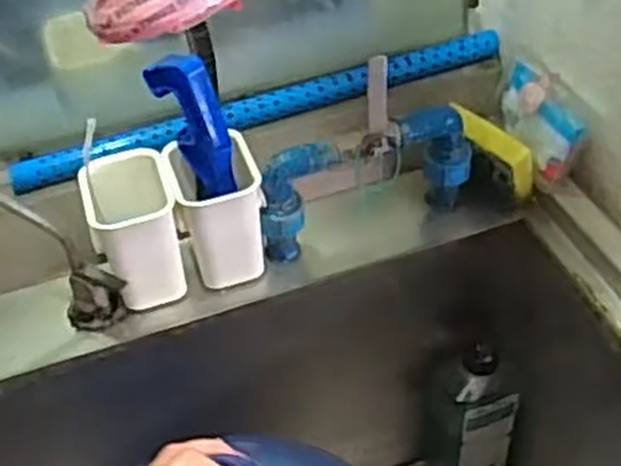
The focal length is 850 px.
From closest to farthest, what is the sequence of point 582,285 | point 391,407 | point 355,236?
point 582,285, point 355,236, point 391,407

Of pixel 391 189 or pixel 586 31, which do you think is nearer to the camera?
pixel 586 31

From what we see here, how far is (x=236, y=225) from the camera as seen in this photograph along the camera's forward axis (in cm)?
71.6

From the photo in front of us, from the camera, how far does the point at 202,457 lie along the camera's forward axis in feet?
1.500

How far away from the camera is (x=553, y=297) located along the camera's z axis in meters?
0.835

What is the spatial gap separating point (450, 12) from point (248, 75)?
0.687 feet

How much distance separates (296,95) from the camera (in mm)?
815

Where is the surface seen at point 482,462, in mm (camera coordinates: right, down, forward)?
(200, 267, 999)

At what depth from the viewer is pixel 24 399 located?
0.998m

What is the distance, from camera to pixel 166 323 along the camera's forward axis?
0.759 meters

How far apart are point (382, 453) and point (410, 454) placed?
41mm

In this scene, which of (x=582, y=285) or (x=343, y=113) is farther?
(x=343, y=113)

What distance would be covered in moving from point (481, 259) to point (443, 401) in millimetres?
190

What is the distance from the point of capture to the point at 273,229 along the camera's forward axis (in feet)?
2.457

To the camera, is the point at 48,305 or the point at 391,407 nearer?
the point at 48,305

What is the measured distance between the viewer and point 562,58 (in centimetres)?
79.9

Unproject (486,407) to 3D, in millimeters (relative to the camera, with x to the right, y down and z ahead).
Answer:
(190, 189, 928)

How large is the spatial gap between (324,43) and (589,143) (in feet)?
0.872

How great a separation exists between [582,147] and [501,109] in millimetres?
87

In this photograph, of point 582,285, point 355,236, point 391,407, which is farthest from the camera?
point 391,407

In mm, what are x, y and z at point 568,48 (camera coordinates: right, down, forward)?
(234, -168, 785)

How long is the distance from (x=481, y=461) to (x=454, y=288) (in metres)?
0.245

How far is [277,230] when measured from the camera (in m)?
0.750
